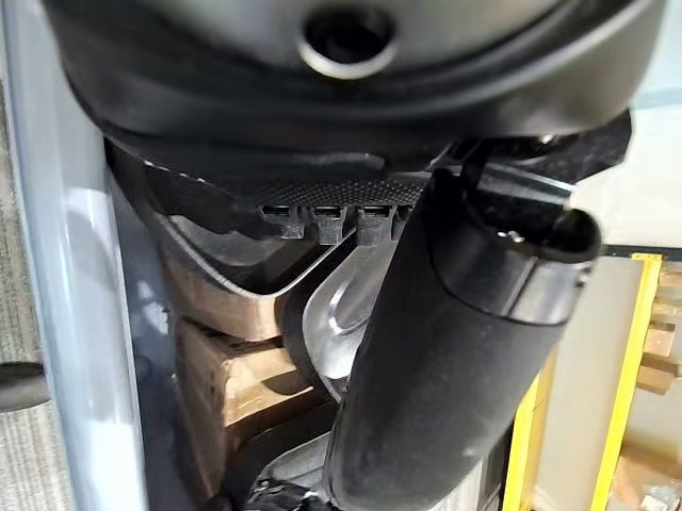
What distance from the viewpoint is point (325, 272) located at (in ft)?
0.79

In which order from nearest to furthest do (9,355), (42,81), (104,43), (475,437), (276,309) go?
(104,43), (475,437), (42,81), (276,309), (9,355)

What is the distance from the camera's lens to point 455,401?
0.206 ft

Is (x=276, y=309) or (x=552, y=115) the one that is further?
(x=276, y=309)

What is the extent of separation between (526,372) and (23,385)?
0.63 m

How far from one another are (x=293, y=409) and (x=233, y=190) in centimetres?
24.7

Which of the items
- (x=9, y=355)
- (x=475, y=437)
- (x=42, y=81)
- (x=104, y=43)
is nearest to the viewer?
(x=104, y=43)

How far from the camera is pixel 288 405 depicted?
0.28m

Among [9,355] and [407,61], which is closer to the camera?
[407,61]

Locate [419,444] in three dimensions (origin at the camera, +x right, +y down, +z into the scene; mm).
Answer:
(13, 37, 68)

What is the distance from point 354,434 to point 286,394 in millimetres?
223

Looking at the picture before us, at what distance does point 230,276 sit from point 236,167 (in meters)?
0.18

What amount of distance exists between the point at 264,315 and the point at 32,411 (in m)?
0.46

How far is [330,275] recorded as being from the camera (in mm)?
238

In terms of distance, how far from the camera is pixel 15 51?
0.316 feet

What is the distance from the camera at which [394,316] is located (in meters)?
0.06

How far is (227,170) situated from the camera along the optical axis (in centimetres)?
6.1

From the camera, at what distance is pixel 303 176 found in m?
0.06

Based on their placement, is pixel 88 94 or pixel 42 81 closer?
pixel 88 94

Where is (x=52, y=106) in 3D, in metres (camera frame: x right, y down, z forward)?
(-0.105, -0.056, 0.109)

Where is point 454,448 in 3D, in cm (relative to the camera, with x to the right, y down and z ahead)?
(2.0, 3.8, 6.8)

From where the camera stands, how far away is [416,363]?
0.06 meters

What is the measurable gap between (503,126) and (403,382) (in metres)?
0.05
